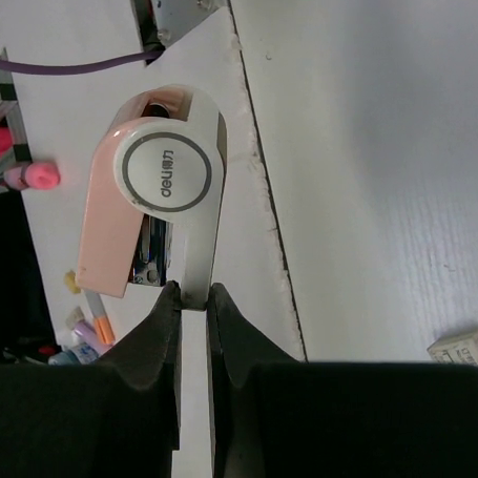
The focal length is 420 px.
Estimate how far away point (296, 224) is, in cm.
33.9
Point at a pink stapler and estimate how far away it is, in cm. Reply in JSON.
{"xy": [159, 162], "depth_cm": 9.5}
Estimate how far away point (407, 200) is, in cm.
26.9
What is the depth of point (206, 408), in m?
0.48
